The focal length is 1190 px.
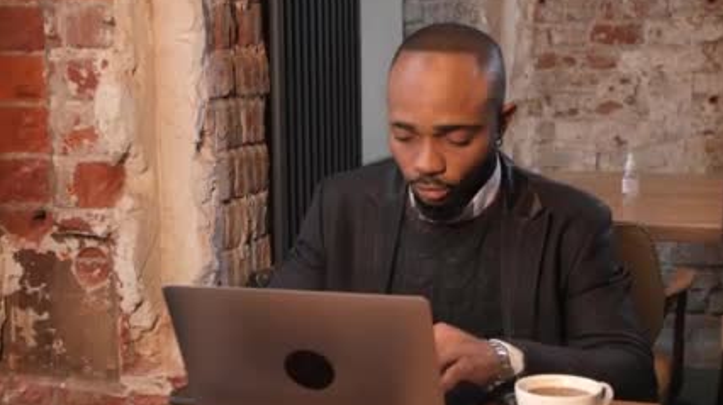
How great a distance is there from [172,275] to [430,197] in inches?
21.4

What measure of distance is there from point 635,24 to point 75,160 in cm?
312

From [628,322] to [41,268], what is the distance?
1019 mm

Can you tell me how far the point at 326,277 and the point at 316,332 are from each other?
2.23 ft

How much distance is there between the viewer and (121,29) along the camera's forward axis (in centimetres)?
200

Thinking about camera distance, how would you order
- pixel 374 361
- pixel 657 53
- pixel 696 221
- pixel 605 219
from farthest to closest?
pixel 657 53 > pixel 696 221 > pixel 605 219 > pixel 374 361

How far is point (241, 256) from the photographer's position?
218 cm

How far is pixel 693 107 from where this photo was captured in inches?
183

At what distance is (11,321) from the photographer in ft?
7.00

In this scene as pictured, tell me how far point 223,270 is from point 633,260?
0.84 m

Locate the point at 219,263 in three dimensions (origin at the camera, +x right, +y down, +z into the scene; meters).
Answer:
(-0.25, 0.11, 2.10)

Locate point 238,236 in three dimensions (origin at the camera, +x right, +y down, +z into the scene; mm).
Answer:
(-224, 62, 2164)

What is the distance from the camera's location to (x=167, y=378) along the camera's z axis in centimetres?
207

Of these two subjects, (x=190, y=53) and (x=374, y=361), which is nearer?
(x=374, y=361)

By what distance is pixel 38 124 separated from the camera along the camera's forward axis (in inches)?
81.3

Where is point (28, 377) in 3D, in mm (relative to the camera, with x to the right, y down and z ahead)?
(-597, 313, 2131)

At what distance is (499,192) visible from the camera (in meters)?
1.92

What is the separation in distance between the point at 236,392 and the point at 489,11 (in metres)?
3.65

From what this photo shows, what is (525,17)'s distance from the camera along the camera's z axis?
4789mm

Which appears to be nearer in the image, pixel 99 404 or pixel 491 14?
pixel 99 404

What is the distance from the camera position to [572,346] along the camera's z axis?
1.84 m

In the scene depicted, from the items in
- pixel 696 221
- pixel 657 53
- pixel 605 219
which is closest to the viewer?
pixel 605 219
